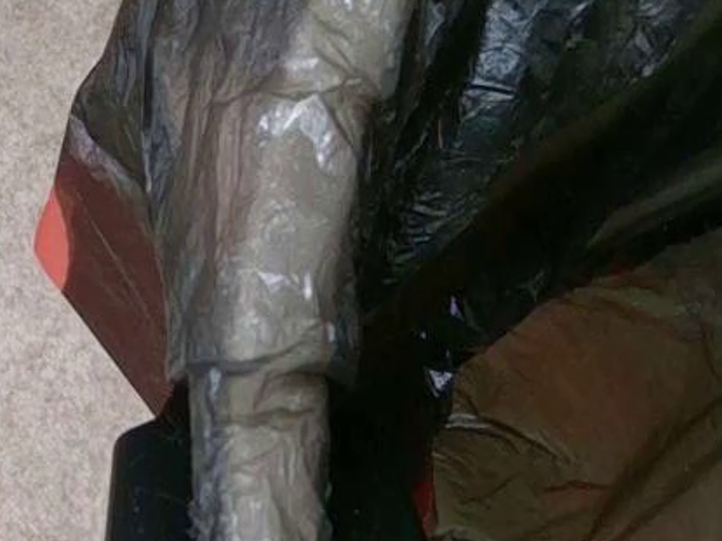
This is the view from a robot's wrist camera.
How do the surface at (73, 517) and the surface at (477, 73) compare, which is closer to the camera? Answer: the surface at (477, 73)
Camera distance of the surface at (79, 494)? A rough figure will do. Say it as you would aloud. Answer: fifty-two centimetres
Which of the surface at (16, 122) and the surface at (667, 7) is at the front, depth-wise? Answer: the surface at (667, 7)
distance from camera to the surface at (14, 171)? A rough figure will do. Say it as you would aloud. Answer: sixty-six centimetres
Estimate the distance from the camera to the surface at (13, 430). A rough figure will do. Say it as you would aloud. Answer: fifty-four centimetres
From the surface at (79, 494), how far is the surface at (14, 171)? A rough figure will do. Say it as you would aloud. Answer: twenty-five centimetres
